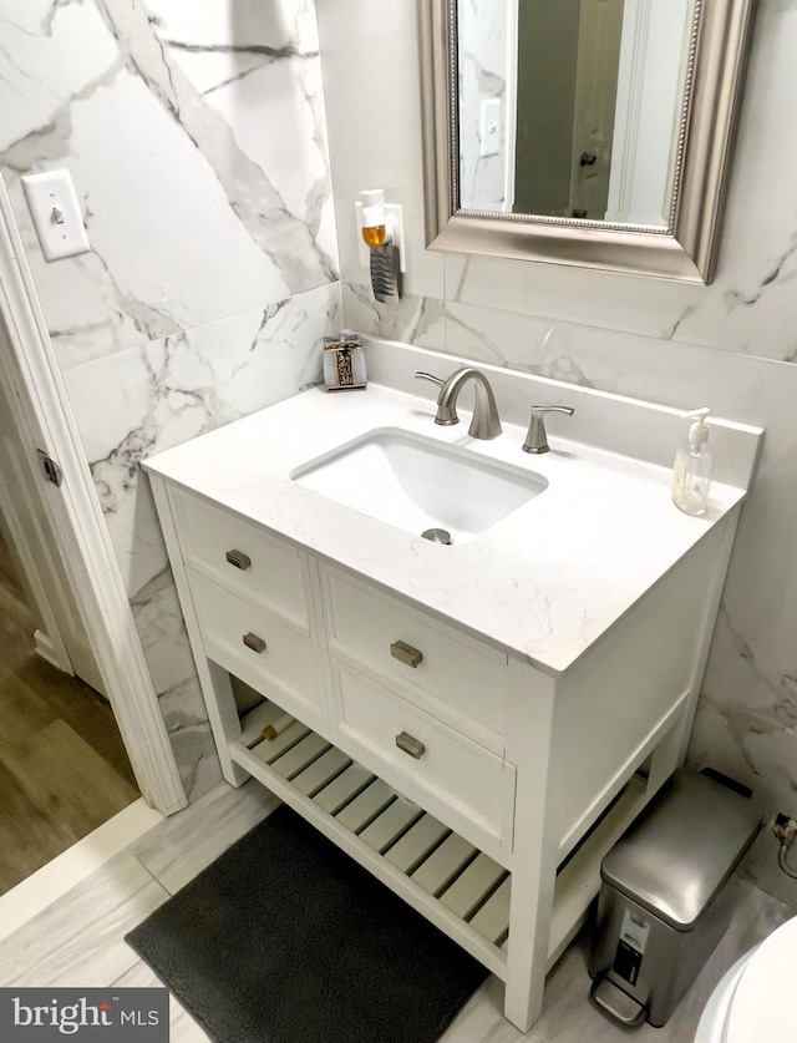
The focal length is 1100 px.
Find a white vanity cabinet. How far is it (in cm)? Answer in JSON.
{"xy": [441, 723], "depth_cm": 149.5}
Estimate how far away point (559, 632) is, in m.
1.331
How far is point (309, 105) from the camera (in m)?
1.784
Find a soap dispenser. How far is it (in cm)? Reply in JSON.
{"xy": [694, 466], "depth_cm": 150.8}
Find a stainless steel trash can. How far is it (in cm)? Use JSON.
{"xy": [666, 897], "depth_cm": 157.2}
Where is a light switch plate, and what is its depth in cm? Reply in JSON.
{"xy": [55, 214], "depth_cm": 152.3}
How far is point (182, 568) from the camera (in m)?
1.842
